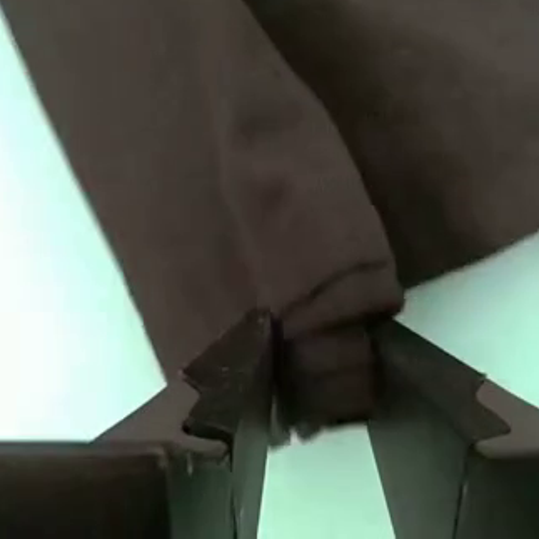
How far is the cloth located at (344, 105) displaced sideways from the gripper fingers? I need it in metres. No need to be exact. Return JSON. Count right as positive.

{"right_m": 0.01}

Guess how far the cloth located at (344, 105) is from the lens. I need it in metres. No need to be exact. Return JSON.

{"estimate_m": 0.14}

